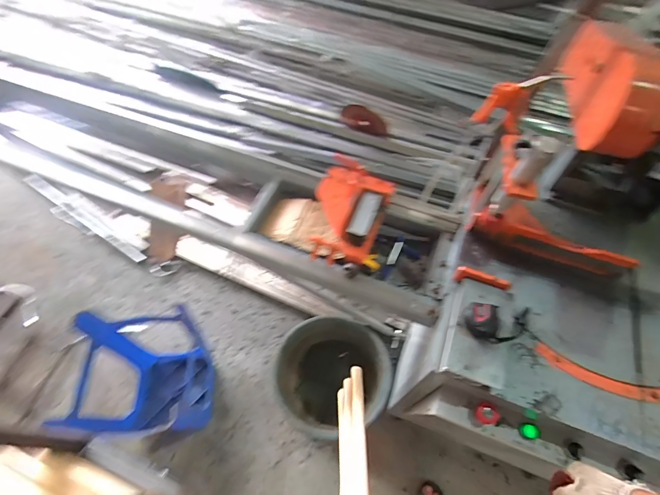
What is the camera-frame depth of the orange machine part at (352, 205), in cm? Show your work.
Edges: (353, 159), (330, 264)
Actual size parallel to the image plane ~ 26.9 cm
Size in the image = sqrt((353 - 330)**2 + (264 - 159)**2) = 107 px
Focal length ~ 350 px
Depth = focal length * actual size / size in the image = 350 * 26.9 / 107 = 88.0 cm
